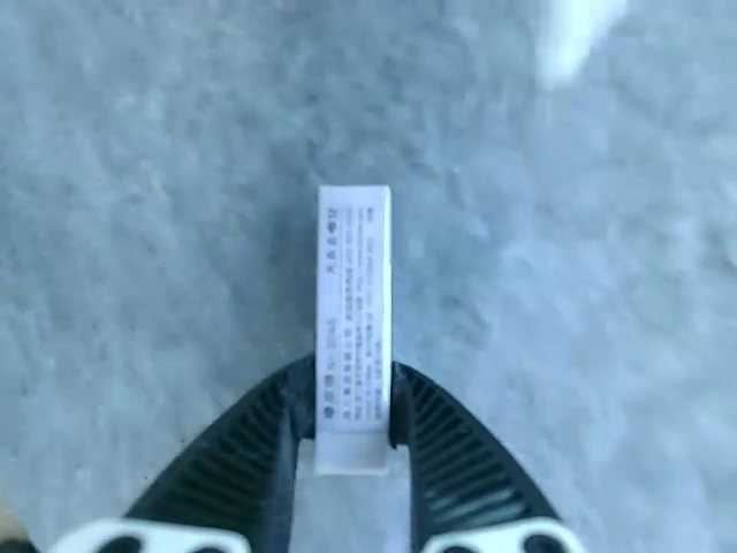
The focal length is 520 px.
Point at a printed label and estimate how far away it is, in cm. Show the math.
Pixel: (354, 312)
Edge pixels: (352, 474), (355, 186)
Span in the image = √((355 − 352)² + (474 − 186)²) = 288 px
Physical span ≈ 6.3 cm
Distance from the camera = focal length × physical span / span in the image = 520 × 6.3 / 288 = 11.4 cm
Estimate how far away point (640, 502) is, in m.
0.14
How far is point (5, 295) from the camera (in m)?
0.13
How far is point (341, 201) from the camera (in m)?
0.11
